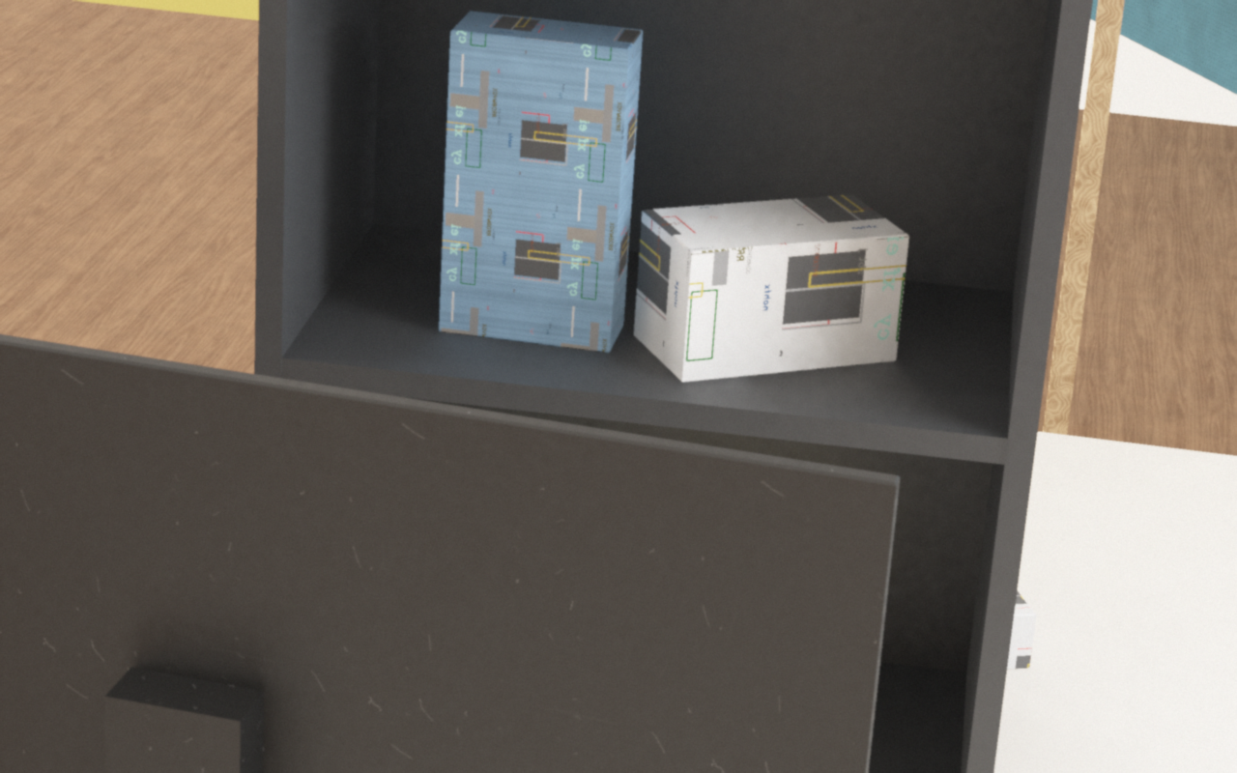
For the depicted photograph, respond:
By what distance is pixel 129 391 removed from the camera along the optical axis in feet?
3.48

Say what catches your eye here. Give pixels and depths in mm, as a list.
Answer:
- box (769, 287): 1454 mm

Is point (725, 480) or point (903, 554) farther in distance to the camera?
point (903, 554)

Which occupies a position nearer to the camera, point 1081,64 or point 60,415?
point 60,415

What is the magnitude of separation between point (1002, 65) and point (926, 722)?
1.256 ft

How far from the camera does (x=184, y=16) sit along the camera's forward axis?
6395 millimetres

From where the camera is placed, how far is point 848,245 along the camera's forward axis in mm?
1463

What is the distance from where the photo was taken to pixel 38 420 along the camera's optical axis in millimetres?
1075

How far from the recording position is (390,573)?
1060 mm

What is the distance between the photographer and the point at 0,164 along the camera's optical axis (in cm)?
537.4

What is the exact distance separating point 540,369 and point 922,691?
364 millimetres

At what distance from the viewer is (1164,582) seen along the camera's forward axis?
1870 millimetres

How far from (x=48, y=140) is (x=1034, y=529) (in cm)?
389.6

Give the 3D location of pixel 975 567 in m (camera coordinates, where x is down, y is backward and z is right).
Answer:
(0.107, -1.680, 0.212)

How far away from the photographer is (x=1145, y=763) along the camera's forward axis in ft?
5.40

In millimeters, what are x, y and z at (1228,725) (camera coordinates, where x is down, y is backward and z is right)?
(203, -1695, 365)

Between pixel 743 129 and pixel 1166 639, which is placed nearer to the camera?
pixel 743 129

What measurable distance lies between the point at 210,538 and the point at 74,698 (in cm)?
9.8
